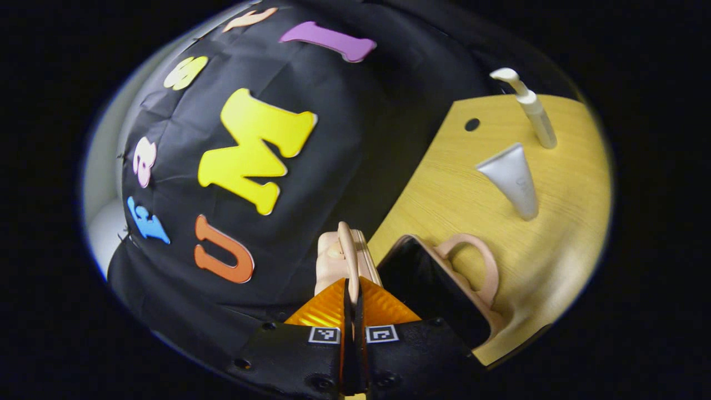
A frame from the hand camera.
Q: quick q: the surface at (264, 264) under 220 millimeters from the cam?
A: no
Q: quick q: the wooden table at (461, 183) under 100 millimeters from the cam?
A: no
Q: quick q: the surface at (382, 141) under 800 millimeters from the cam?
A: yes
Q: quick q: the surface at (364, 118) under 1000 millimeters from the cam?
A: yes
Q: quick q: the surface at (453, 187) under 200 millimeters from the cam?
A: no
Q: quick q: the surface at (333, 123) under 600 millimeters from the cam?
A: yes
